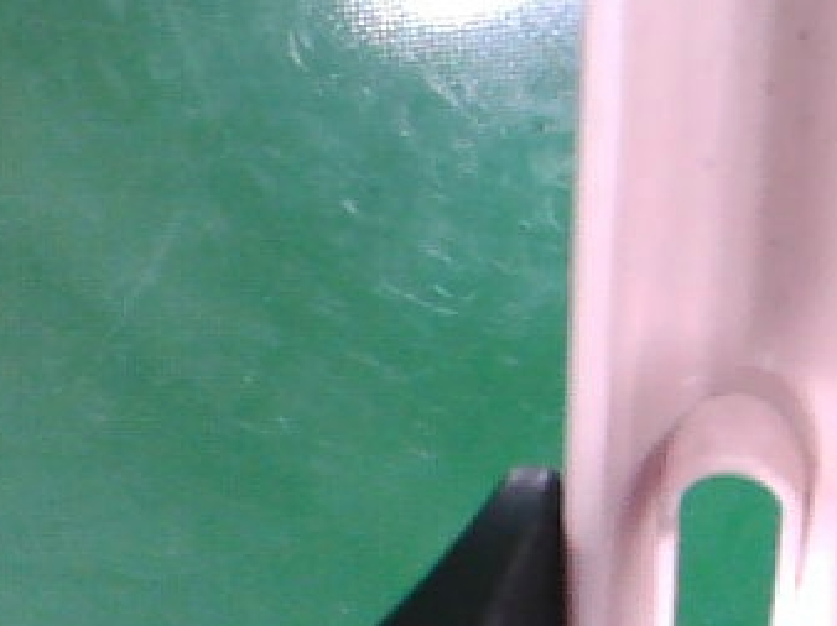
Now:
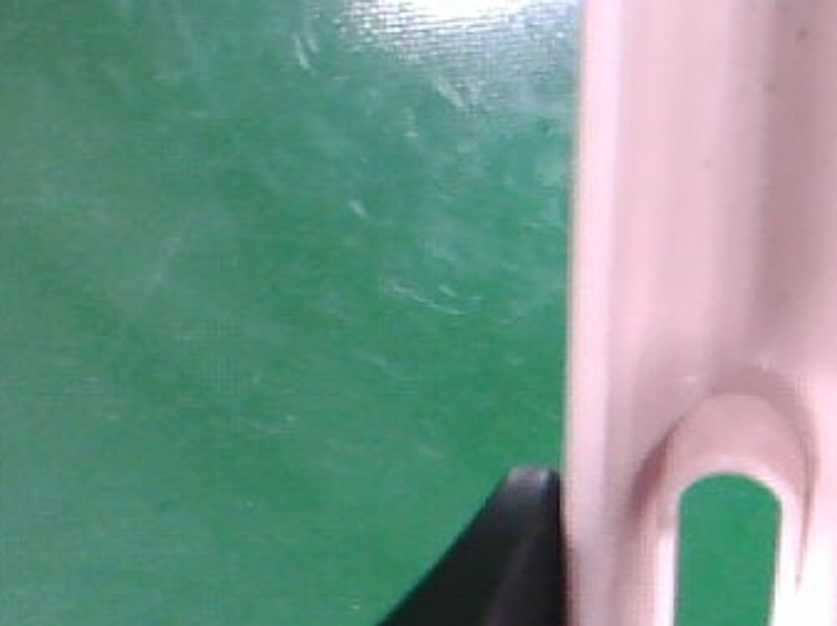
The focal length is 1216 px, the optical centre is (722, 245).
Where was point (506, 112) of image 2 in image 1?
[501, 110]
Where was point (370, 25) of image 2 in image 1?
[364, 23]
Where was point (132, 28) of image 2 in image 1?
[124, 25]
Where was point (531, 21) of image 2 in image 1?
[526, 18]
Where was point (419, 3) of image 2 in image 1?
[414, 1]
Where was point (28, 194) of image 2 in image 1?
[19, 192]
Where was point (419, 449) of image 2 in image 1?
[412, 450]
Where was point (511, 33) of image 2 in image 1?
[506, 30]
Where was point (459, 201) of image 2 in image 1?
[453, 200]
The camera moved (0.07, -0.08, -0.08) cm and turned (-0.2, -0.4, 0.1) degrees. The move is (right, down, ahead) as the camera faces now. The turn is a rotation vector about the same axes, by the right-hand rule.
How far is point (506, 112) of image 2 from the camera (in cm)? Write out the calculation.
Same point in image 1: (501, 110)
Lens distortion: small
With the camera's turn undone = (501, 110) rotated by (0.2, 0.4, -0.1) degrees = (509, 106)
Shift in y = 106 - 112 = -6 px, too small to triangulate
Depth by eye ~ 19.5 cm
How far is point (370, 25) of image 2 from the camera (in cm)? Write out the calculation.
Same point in image 1: (364, 23)
Lens distortion: small
With the camera's turn undone = (364, 23) rotated by (0.2, 0.4, -0.1) degrees = (373, 20)
Shift in y = 20 - 25 = -5 px, too small to triangulate
Depth by eye ~ 18.9 cm
